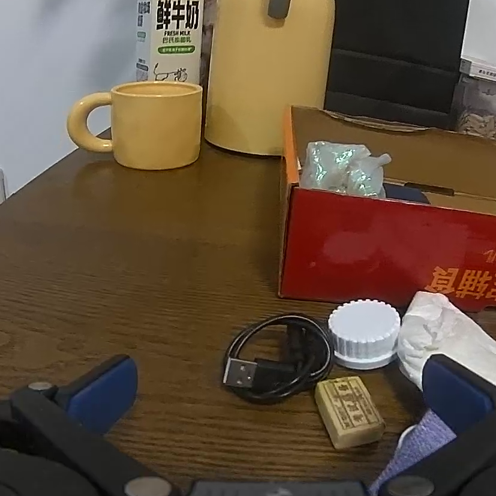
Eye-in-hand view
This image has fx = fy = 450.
> Of the yellow ceramic mug at [155, 132] and the shiny crinkled packet at [343, 167], which one is farther from the camera?
The yellow ceramic mug
> Nearer to camera: the brown wood-grain bench at [91, 267], or the round white ribbed lid at [364, 333]?
The round white ribbed lid
> I need the width of the round white ribbed lid at [364, 333]. Measure in inches.
1.4 inches
> Which has the larger depth value, the small tan stamped block at [349, 412] or the open red cardboard box at [403, 255]?
The open red cardboard box
